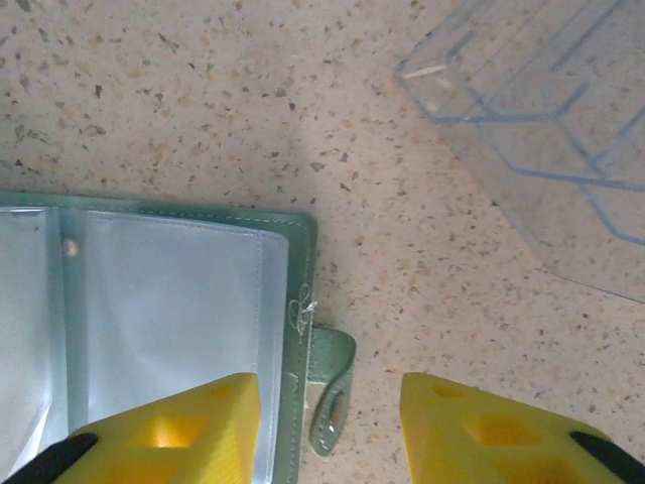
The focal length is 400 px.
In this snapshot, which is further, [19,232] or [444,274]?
[444,274]

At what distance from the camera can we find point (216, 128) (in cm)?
12.8

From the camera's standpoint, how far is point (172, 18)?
0.12 m

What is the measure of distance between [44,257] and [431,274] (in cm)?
13.0

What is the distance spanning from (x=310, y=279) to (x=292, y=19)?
0.09 m

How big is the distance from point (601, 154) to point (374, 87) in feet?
0.31

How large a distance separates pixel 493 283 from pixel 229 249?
0.333ft

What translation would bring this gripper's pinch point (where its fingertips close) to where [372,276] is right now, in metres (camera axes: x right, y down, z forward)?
(0.016, -0.023, 0.052)

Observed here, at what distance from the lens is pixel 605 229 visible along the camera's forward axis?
159 millimetres

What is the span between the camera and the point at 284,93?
0.425 feet

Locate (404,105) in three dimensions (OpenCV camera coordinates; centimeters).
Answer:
(2.8, -4.9, 13.7)

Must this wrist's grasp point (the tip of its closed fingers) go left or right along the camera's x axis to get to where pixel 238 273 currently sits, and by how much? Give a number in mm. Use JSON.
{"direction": "left", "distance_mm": 31}

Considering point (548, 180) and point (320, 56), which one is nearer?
point (320, 56)

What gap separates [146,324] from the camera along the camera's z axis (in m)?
0.13

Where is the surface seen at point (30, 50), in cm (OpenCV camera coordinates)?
(-8.7, -5.8, 11.5)

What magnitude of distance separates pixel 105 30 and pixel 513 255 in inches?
6.30

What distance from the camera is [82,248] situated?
0.13 m

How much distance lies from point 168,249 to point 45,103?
0.186 ft

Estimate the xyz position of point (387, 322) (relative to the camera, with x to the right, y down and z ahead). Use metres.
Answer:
(0.024, 0.029, 0.149)

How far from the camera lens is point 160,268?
0.13 meters

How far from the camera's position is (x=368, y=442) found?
0.16 m

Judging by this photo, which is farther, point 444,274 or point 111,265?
point 444,274

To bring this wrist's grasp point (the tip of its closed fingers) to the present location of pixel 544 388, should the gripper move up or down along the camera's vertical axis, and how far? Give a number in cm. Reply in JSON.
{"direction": "down", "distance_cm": 2.6}

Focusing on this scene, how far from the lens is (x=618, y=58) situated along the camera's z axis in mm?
148

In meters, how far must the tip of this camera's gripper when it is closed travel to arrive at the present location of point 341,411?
0.07
